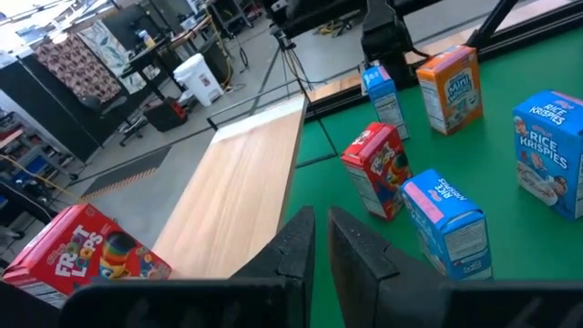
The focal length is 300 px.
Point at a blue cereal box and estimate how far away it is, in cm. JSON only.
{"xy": [549, 114], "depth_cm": 27.9}
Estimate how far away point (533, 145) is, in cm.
31.3
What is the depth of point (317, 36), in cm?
419.2
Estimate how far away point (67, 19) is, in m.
4.42
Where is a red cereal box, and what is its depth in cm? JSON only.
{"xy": [373, 158], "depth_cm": 37.1}
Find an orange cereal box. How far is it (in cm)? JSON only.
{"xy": [448, 76], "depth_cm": 43.5}
